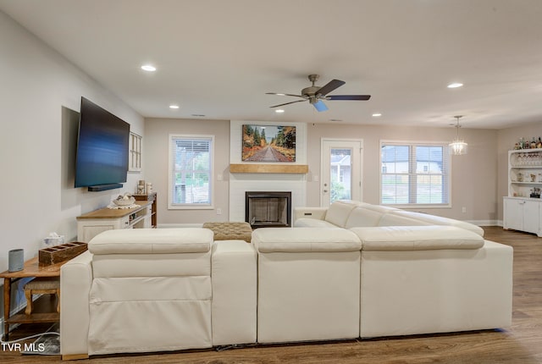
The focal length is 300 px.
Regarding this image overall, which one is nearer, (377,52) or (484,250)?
(484,250)

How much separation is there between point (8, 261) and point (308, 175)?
537cm

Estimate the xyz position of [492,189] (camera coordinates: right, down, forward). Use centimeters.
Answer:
(534, 17, 732)

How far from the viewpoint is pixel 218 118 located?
6.16 m

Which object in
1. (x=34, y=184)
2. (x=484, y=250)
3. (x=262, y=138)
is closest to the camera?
(x=484, y=250)

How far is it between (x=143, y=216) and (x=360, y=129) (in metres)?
4.87

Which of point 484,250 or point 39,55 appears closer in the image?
point 484,250

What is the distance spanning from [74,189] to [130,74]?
145cm

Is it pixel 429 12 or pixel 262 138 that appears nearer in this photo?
pixel 429 12

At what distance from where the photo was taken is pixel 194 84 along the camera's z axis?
3898 mm

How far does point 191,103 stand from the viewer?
4945mm

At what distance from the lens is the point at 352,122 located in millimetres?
6562

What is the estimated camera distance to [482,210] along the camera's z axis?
7.31m

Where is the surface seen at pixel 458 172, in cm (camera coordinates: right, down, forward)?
(446, -23, 722)

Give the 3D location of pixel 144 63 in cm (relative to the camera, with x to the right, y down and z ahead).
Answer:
(-133, -125, 319)

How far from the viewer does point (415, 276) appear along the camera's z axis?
206cm

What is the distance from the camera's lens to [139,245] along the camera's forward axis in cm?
180

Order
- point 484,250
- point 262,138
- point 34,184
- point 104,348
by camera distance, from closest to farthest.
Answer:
1. point 104,348
2. point 484,250
3. point 34,184
4. point 262,138

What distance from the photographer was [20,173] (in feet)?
7.86

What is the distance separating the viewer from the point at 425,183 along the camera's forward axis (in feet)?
23.5

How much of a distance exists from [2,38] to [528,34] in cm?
403

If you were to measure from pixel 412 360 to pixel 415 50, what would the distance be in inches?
101

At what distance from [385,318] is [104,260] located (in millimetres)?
1834
